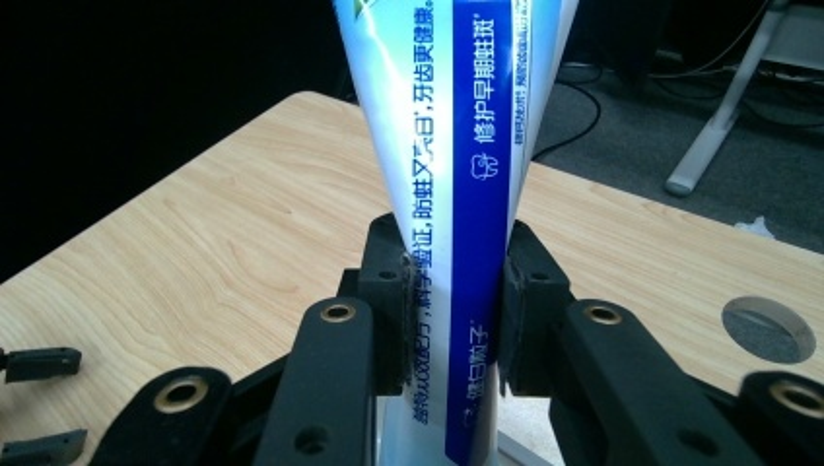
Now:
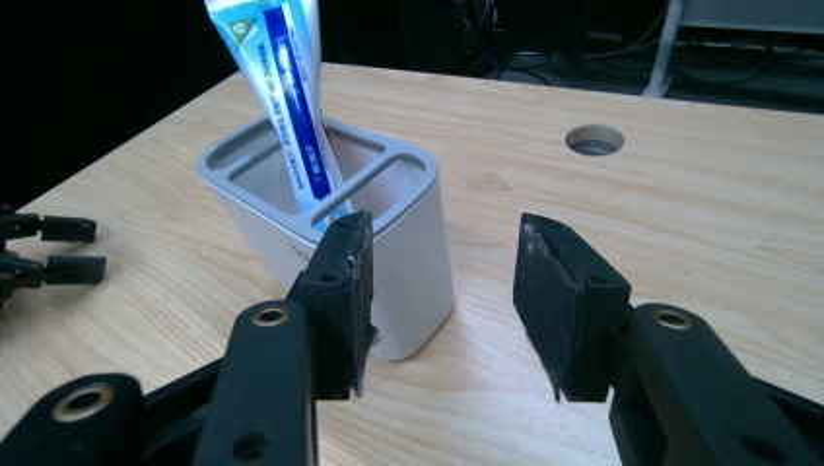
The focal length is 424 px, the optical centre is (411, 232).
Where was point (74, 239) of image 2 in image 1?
[50, 375]
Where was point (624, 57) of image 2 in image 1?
[684, 81]
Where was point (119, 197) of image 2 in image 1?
[116, 294]
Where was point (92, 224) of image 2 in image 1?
[75, 355]
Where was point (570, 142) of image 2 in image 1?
[723, 315]
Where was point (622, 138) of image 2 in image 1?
[806, 329]
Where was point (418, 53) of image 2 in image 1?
hidden
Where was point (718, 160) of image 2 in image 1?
out of view
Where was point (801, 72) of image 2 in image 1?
out of view
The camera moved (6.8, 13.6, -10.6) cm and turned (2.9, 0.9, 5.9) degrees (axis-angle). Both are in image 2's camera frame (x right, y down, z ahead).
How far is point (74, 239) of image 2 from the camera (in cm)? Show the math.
In image 1: (50, 375)
Lens distortion: small
With the camera's turn undone = (50, 375) rotated by (-2.9, -0.9, -5.9) degrees = (49, 440)
Shift in y = 440 - 239 = 201 px
Pixels from centre = 440 - 232 = 208 px
Depth = (focal length × move down - pixels from centre × move ahead) / shift = (424 × 13.6 - 208 × (-10.6)) / 201 = (5766.4 - (-2204.8)) / 201 = 7971.2 / 201 = 39.7 cm
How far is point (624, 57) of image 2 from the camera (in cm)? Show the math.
In image 1: (684, 81)
Lens distortion: small
With the camera's turn undone = (684, 81) rotated by (-2.9, -0.9, -5.9) degrees = (655, 80)
Shift in x = 655 - 624 = 31 px
Pixels from centre = 655 - 411 = 244 px
Depth = (focal length × move right - pixels from centre × move ahead) / shift = (424 × 6.8 - 244 × (-10.6)) / 31 = (2883.2 - (-2586.4)) / 31 = 5469.6 / 31 = 176.4 cm
